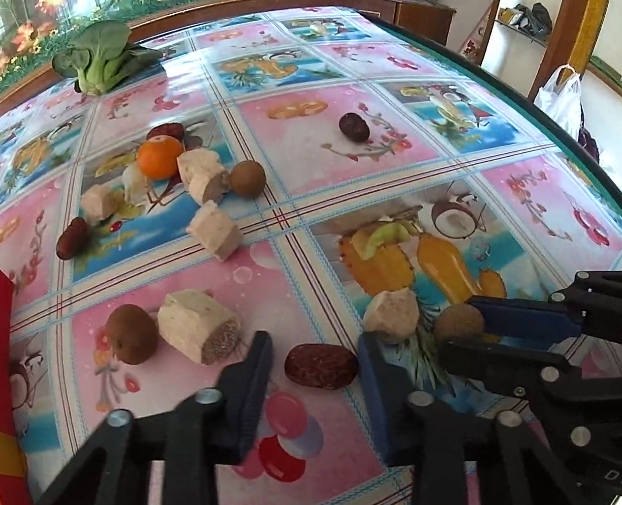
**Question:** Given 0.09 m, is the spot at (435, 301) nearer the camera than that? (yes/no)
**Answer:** no

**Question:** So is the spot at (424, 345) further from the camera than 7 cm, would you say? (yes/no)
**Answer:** yes

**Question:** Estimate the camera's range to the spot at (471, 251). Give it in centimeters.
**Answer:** 15.7 cm

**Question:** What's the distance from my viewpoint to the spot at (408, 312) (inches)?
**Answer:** 4.8 in

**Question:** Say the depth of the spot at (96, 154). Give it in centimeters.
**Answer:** 20.7 cm

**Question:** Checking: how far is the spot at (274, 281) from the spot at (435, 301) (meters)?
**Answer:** 0.079 m

